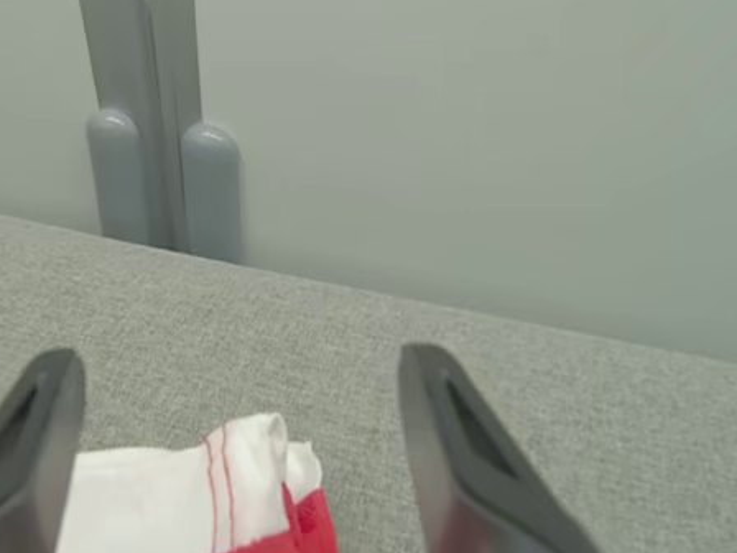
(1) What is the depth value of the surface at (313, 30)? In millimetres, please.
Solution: 466 mm
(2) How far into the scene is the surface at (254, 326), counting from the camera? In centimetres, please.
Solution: 23.8 cm
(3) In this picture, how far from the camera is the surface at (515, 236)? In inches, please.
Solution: 21.0 in
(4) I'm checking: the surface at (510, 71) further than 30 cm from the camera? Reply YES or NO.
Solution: YES
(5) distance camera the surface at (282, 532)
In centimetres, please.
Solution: 17.5 cm
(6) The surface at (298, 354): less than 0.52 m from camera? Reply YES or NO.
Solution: YES
